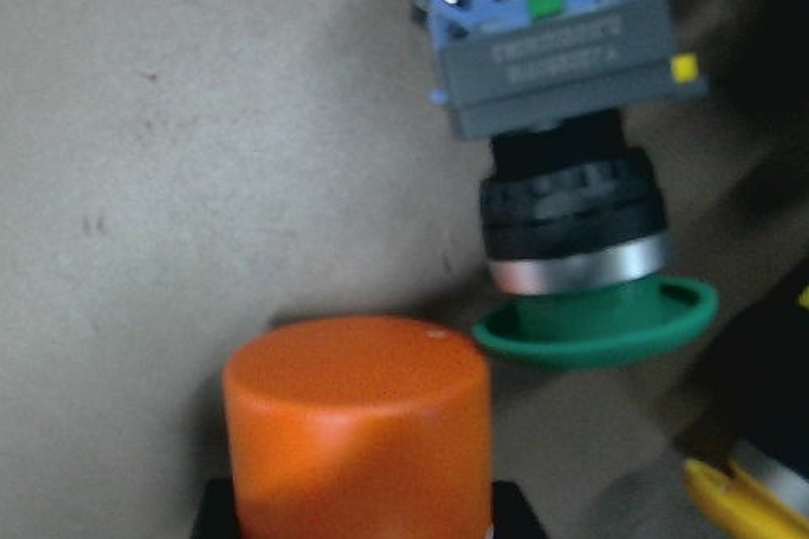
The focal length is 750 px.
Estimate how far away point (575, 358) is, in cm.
11.5
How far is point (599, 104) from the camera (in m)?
0.111
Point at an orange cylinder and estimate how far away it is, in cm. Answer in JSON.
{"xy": [358, 416], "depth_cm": 11.5}
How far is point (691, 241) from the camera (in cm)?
14.2
